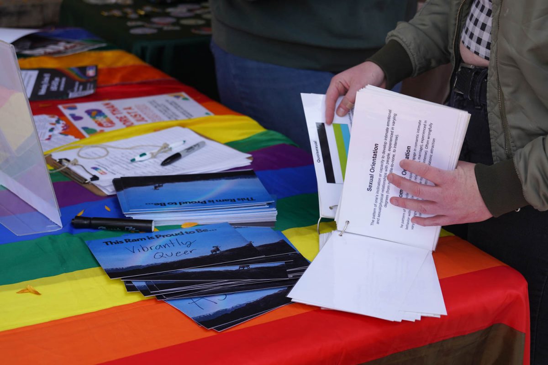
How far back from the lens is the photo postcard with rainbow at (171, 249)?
about 3.9 ft
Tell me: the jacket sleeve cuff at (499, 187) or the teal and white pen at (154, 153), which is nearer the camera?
the jacket sleeve cuff
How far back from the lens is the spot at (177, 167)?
about 4.8 ft
